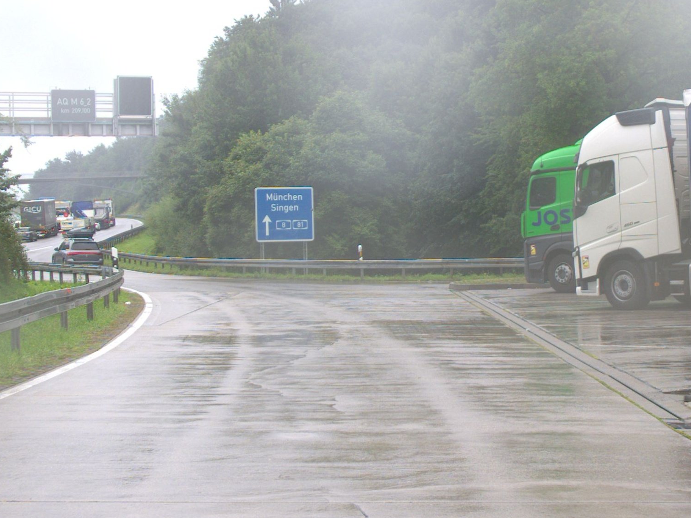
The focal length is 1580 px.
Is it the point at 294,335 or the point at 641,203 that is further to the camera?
the point at 641,203

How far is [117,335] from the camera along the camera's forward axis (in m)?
24.4

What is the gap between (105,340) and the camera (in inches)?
913

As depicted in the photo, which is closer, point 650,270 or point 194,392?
point 194,392

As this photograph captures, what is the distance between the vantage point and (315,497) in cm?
923

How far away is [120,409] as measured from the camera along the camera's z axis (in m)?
13.9

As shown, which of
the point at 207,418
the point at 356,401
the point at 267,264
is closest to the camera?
the point at 207,418

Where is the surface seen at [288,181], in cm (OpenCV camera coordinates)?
(-256, -347, 7125)

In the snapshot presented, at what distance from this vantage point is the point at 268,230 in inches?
2602

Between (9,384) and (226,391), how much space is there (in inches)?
96.9

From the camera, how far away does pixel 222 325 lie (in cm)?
2684

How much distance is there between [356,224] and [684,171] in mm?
42067

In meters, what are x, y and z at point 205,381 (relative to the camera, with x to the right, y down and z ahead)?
(-1.50, 1.30, 16.85)

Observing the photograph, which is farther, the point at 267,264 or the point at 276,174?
the point at 276,174

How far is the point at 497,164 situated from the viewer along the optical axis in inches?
3122

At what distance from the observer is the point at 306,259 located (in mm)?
72039

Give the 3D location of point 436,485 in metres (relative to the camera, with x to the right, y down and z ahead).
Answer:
(0.56, 1.38, 9.66)

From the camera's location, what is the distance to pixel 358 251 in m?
70.3

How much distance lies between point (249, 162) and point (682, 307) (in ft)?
146

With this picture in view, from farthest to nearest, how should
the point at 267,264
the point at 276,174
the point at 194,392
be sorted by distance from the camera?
the point at 276,174
the point at 267,264
the point at 194,392

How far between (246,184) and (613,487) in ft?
207

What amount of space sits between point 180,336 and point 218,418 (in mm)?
11219

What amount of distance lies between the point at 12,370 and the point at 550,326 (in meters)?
12.4
